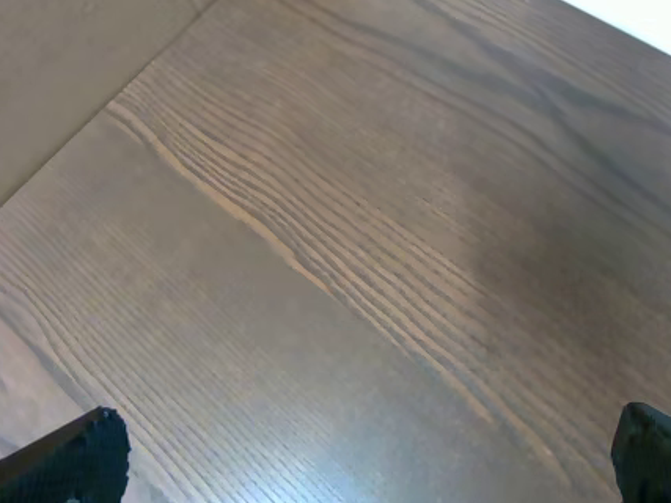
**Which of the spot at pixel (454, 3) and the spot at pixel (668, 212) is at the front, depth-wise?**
the spot at pixel (668, 212)

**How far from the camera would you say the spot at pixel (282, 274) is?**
about 42.2 centimetres

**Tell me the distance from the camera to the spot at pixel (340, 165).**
about 44.7 centimetres

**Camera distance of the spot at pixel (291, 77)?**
about 48.5 centimetres

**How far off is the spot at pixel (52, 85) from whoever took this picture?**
about 45.7 centimetres

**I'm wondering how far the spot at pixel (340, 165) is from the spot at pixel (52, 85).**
about 26.3 centimetres

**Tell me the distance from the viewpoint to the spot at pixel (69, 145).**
about 49.5 centimetres

